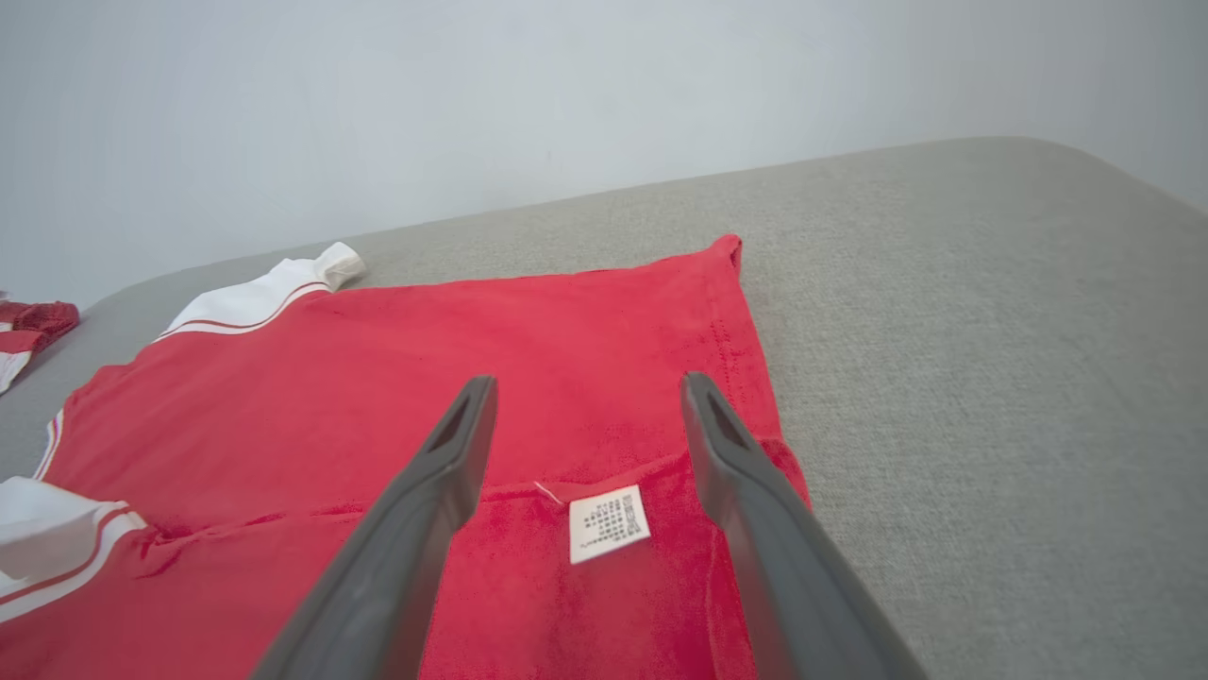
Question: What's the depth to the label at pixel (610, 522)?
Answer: approx. 16.8 centimetres

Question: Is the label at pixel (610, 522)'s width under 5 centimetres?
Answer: yes

